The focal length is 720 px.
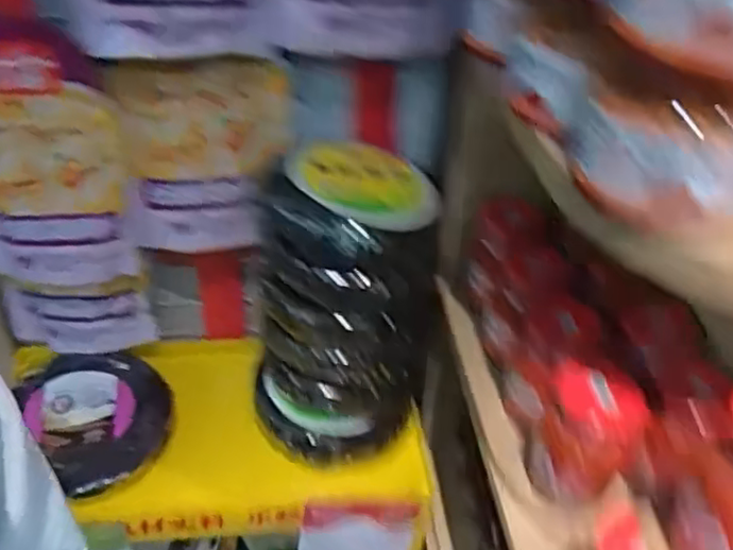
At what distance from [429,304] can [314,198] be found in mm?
187

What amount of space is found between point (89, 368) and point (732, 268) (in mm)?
789

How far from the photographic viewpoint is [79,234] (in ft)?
2.729

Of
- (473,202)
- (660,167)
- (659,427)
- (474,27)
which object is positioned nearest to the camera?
(660,167)

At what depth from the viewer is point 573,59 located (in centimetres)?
48.0

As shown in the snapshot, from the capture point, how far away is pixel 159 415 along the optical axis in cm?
93.5

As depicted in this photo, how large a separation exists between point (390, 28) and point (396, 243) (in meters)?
0.228

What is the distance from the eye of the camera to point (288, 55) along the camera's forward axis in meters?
0.790

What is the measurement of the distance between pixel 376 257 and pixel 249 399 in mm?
379

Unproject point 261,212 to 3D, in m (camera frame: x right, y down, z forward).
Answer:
(-0.124, -0.074, 0.860)

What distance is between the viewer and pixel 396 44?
2.551ft

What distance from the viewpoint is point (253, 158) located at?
84.2 cm

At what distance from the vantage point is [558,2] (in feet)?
1.558

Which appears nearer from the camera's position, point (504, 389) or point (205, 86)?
point (504, 389)

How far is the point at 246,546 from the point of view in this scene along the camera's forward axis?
108.2 cm

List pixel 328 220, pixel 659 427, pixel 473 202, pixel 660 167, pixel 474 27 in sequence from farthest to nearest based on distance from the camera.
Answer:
pixel 473 202
pixel 328 220
pixel 474 27
pixel 659 427
pixel 660 167

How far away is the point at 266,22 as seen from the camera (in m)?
0.756

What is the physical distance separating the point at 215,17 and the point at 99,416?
496 millimetres

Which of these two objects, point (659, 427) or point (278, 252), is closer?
point (659, 427)

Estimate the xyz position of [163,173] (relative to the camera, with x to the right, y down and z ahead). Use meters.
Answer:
(-0.238, -0.119, 0.846)

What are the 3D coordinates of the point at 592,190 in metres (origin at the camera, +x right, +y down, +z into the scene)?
(0.139, -0.052, 0.444)

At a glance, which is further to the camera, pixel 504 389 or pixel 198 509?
pixel 198 509

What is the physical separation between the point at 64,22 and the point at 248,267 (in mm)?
421
